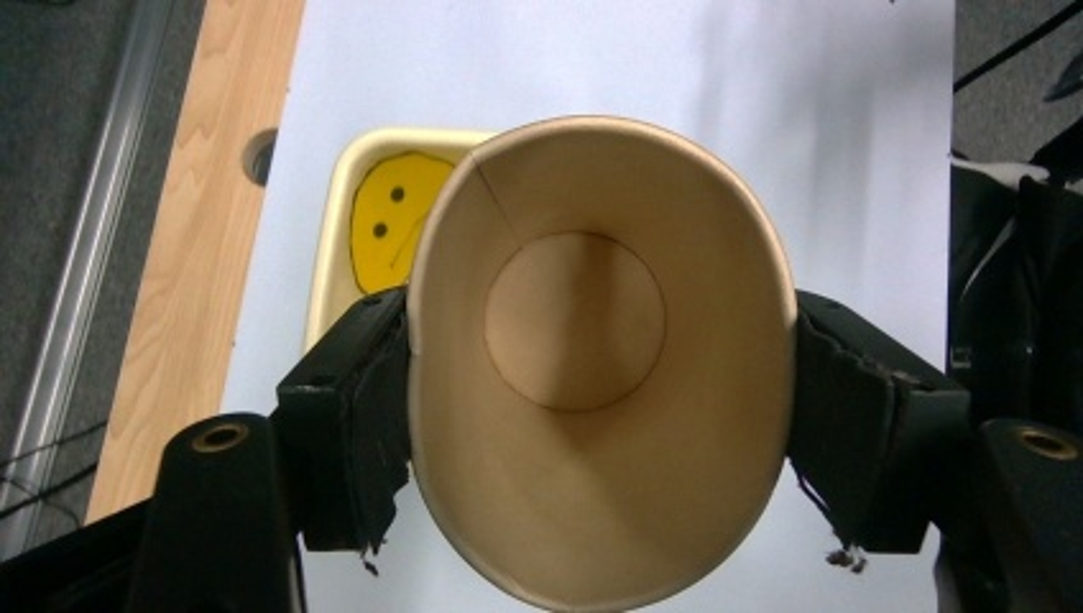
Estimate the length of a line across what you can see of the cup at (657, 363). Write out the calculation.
True span: about 6.2 cm
Edge pixels: (412, 363), (793, 363)
Span in the image = 793 - 412 = 381 px
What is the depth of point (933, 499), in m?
0.069
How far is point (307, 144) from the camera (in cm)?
43.3
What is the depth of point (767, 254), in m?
0.091
